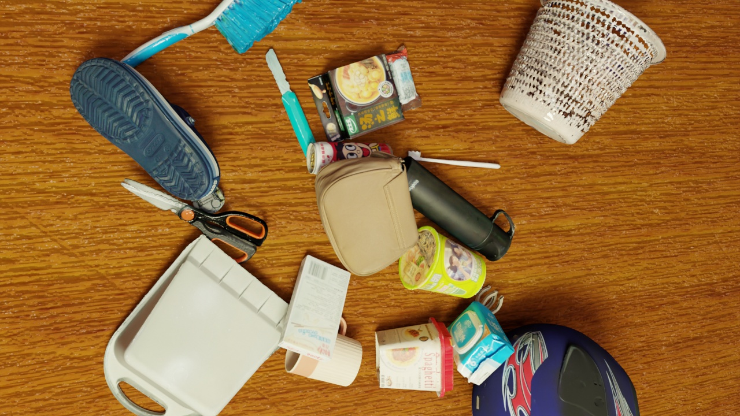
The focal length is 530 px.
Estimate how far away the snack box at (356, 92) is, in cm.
86.4
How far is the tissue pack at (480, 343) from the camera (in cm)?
90.6
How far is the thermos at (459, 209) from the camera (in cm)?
92.2
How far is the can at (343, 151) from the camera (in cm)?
86.1
